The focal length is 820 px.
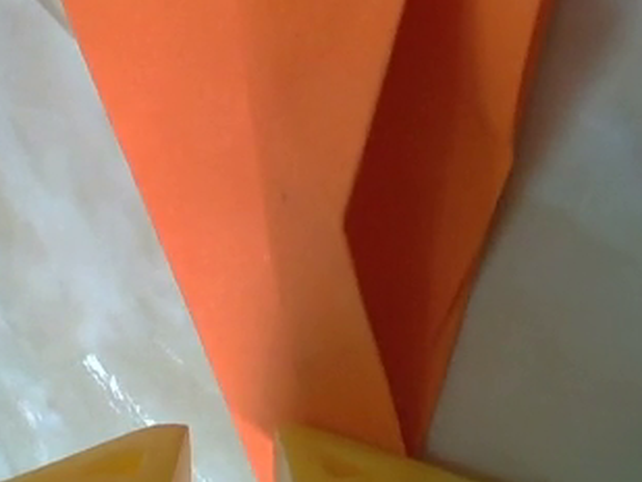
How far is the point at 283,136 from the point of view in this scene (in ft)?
0.281

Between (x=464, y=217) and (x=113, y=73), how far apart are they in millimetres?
53

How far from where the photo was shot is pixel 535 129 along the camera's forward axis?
0.067 m

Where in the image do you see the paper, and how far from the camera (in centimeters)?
(293,21), 8.0 centimeters

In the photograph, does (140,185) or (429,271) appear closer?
(429,271)

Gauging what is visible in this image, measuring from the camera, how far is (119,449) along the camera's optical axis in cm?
8.3

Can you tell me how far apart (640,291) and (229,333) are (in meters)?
0.052

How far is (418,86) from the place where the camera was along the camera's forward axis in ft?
0.238

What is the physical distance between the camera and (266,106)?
8.6 centimetres

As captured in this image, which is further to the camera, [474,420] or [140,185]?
[140,185]

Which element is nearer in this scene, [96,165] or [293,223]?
[293,223]

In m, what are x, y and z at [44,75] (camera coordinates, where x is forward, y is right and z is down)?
(0.115, -0.041, -0.024)

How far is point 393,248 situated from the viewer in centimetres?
8.1

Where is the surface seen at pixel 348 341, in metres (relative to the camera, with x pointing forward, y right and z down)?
(0.088, 0.003, 0.010)

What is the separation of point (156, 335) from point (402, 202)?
0.168 feet

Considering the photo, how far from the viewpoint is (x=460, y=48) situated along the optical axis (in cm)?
6.9

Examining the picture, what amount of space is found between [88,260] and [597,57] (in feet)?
0.276

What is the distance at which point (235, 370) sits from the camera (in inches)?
4.08
